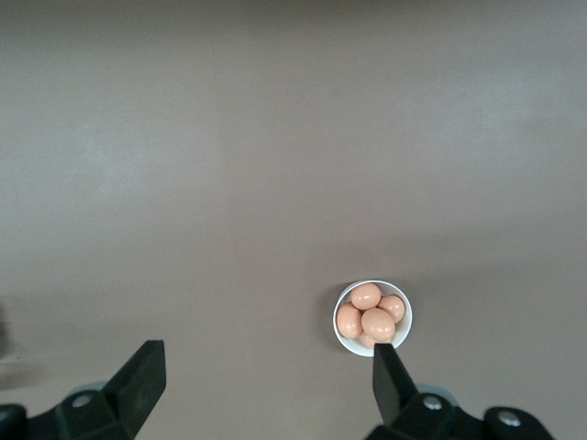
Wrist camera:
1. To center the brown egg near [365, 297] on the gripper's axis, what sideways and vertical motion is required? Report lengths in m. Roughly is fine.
right: 0.12, then down: 0.09
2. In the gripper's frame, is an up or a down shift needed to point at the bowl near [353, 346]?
down
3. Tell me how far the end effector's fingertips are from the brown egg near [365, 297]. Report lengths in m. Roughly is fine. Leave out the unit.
0.38
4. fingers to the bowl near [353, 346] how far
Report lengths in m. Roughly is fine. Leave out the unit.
0.41
